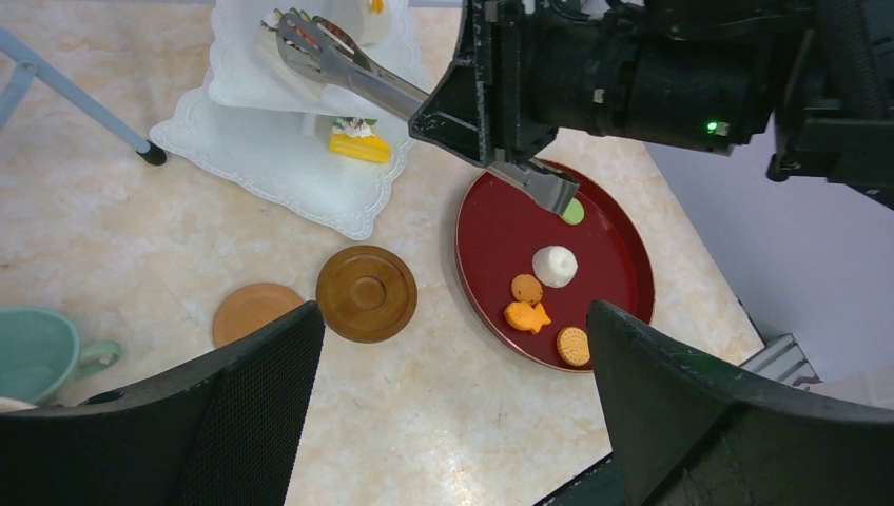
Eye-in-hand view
Prompt: Hey, can you tell me if the small white sweet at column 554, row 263 is wider than 30 mm? Return a boolean.
Response: True

Prompt: To place the teal cup at the small white sweet, which direction across the image would it travel, left or right?
Response: Right

Prompt: From the camera's view, compared with the teal cup, is the green ball right or left?
Response: Right

Prompt: When the teal cup is moved to the red tray at column 504, row 227, does it go right or left in the photo?
Response: Right

Prompt: What depth direction, closer to the camera or farther from it, takes the red tray at column 504, row 227 to the teal cup?
Response: Closer

Prompt: If the teal cup were slid to the green ball, which way would it move in the image, down or up?
Response: Up

Prompt: The teal cup stays put while the small white sweet is moved to it. Is that move closer to the camera or farther from the camera?
Response: Closer

